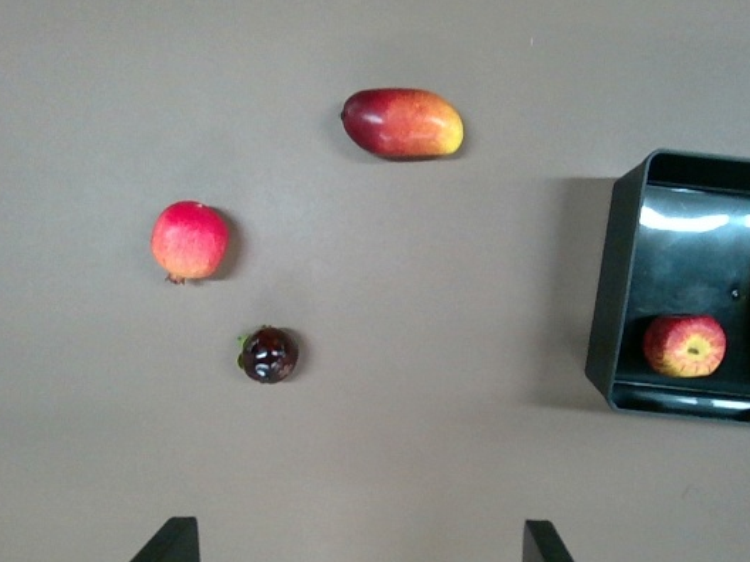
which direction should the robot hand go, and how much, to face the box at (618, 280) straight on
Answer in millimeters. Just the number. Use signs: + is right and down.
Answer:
+227, -89
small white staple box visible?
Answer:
no
